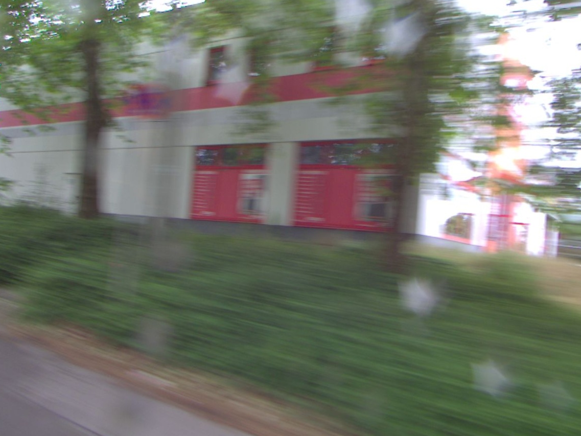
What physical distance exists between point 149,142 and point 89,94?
9288 mm

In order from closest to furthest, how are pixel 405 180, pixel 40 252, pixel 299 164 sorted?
pixel 405 180 < pixel 40 252 < pixel 299 164

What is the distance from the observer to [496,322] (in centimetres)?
538

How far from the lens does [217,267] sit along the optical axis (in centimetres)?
696

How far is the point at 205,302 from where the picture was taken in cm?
521

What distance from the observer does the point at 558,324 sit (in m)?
5.04

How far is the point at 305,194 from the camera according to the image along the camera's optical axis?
15588 mm

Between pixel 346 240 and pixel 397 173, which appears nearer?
pixel 397 173

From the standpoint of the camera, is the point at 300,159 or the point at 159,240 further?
the point at 300,159

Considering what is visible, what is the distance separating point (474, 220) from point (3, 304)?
14647mm

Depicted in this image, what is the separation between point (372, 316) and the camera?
4.89 metres

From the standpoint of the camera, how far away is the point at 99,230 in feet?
32.1

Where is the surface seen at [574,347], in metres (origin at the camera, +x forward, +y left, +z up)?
(4.55, -2.71, -1.18)

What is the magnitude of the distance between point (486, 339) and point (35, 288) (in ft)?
18.5

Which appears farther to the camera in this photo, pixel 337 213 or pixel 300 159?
pixel 300 159

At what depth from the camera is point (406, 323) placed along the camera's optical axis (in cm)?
484

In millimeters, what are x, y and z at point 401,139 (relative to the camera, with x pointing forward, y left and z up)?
(6384, -1415, 951)

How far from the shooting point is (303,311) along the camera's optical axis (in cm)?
476

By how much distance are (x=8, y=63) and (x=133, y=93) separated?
1.89 m

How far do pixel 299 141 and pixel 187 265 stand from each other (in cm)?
949

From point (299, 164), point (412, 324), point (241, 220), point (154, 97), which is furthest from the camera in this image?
point (241, 220)

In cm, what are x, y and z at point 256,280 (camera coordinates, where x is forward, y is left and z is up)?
(557, 36, -67)

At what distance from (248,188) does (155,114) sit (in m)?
11.2
